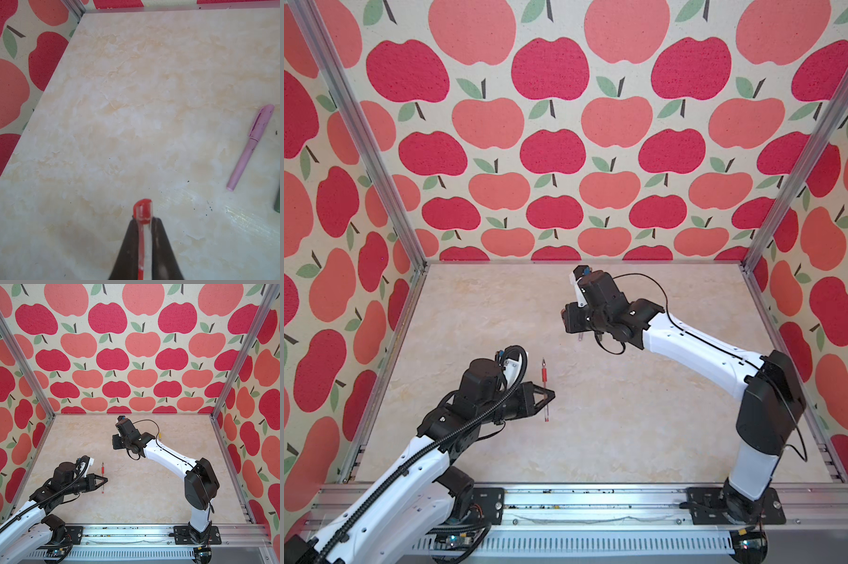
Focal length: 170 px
Question: Out of the surface at (80, 191) and the lilac pen at (248, 150), which is closer in?
Answer: The lilac pen at (248, 150)

Question: Work out how far the surface at (266, 164) is from the camera's viewpoint. Don't use digits.
Answer: Twenty-four centimetres

Question: What is the depth value of the surface at (151, 78)? Don't use digits.
Answer: Thirty-six centimetres

